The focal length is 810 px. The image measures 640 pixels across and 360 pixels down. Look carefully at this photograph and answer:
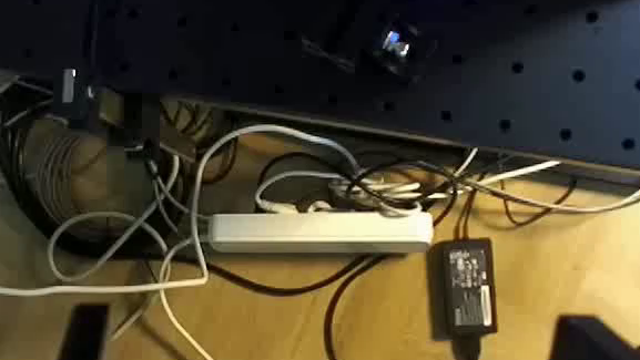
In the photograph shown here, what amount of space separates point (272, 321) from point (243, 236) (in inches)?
5.78

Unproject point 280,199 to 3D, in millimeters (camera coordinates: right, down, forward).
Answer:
(-58, 29, 1174)

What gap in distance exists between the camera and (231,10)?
53.8 cm

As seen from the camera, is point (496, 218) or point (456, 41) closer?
point (456, 41)

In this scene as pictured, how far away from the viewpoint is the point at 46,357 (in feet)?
3.957

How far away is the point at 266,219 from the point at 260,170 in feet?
0.300

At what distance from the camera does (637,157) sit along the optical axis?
20.06 inches

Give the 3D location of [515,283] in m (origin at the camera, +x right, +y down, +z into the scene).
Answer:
(0.263, 0.144, 1.170)

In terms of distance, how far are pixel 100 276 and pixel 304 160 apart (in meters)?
0.357

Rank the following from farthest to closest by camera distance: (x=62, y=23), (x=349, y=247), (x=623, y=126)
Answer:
(x=349, y=247) > (x=62, y=23) > (x=623, y=126)

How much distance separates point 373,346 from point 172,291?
0.303 metres

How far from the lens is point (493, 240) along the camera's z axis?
1.172 meters

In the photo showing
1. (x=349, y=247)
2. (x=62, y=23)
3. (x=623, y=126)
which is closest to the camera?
(x=623, y=126)

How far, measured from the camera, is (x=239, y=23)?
538 mm

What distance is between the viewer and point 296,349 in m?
1.181

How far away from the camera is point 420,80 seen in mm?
523

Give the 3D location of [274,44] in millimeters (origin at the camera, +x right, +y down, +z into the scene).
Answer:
(-30, -87, 535)

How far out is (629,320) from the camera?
1.163 metres

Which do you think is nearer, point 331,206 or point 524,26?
point 524,26

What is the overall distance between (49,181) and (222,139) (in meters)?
0.288

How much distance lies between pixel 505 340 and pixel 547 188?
0.215 m

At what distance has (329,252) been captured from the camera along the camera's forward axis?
1161 millimetres
